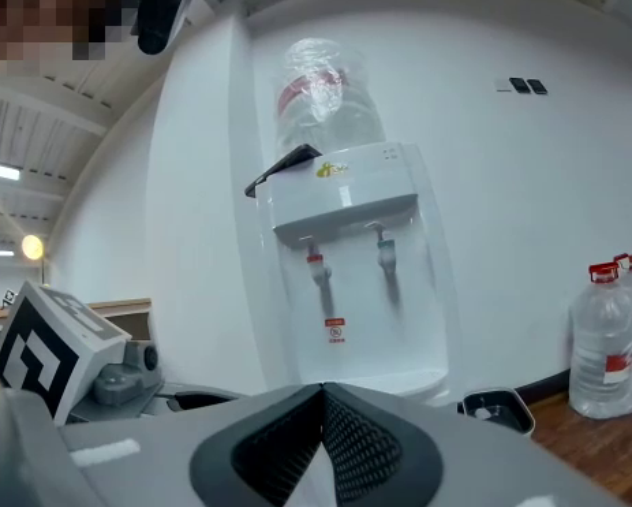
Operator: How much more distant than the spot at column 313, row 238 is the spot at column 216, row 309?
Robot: roughly 239 mm
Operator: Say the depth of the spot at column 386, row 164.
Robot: roughly 310 mm
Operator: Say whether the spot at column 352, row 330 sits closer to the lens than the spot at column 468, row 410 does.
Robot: yes
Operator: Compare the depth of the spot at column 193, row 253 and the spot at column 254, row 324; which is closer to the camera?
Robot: the spot at column 254, row 324
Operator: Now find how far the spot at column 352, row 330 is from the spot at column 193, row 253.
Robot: roughly 601 mm
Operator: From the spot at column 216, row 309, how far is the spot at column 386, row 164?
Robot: roughly 601 mm
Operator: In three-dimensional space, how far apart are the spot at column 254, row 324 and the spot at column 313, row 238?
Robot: roughly 354 mm
